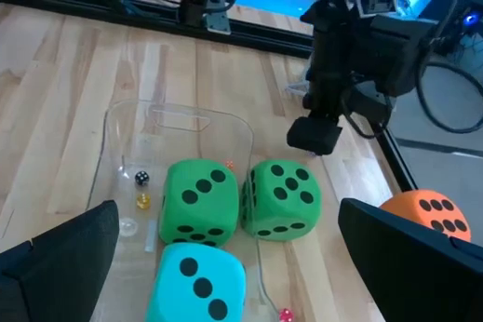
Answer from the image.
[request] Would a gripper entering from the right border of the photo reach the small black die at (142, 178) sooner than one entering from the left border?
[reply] no
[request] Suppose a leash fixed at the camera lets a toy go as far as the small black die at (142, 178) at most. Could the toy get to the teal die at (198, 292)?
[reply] yes
